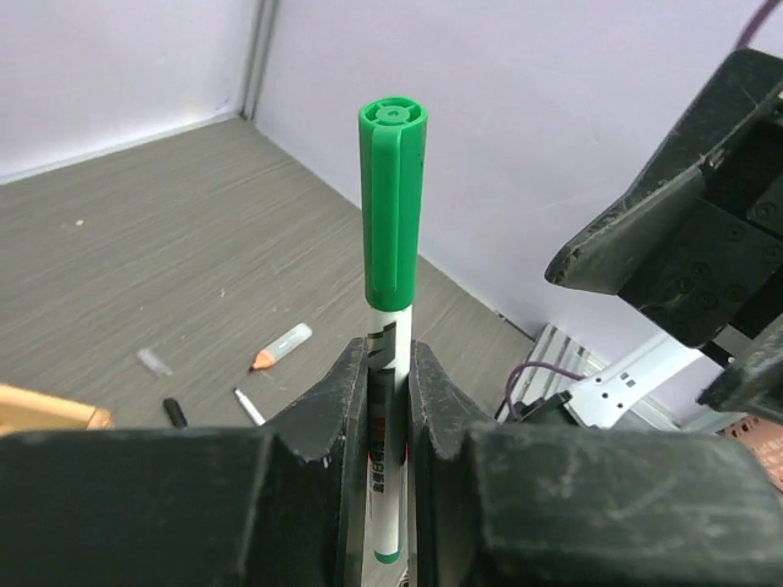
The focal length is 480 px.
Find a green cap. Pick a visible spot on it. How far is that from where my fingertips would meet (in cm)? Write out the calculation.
Where the fingertips would meet: pixel (384, 350), depth ≈ 14.9 cm
Green cap: pixel (393, 122), depth ≈ 8.3 cm
Forward = object depth - fingertip depth = 8.3 - 14.9 = -6.6 cm
Right of the fingertips ≈ 0.2 cm
Down from the fingertips ≈ -4.7 cm
Straight-line distance = √(forward² + right² + down²) = √((-6.6)² + 0.2² + (-4.7)²) = 8.1 cm
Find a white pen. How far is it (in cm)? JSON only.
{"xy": [242, 398], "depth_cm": 55.8}
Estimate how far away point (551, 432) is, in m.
0.036
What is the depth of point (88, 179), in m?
0.691
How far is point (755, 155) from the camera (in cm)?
18.3
